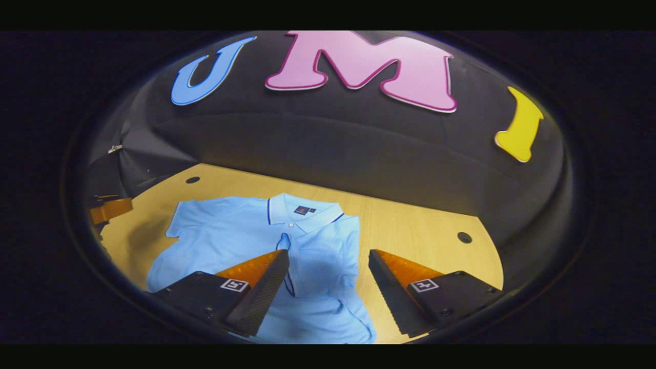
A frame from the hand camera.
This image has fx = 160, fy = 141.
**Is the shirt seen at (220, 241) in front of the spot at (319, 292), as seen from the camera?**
No

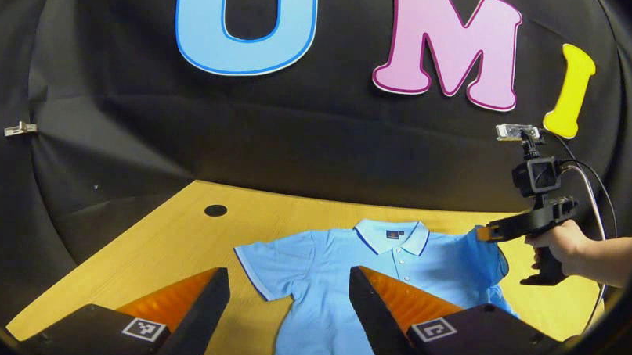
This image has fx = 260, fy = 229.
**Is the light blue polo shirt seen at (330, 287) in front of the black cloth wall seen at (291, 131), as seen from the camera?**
Yes

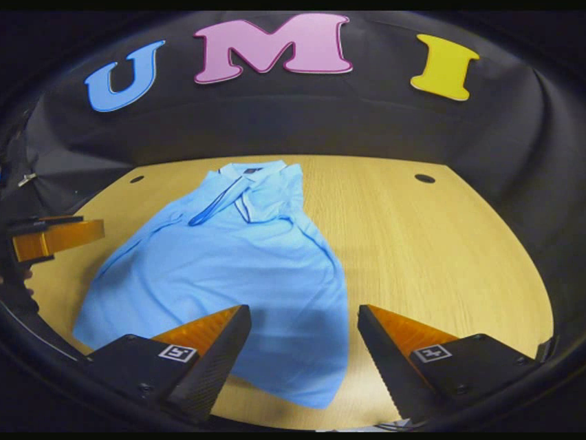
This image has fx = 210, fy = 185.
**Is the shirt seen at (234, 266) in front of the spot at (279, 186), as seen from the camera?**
Yes

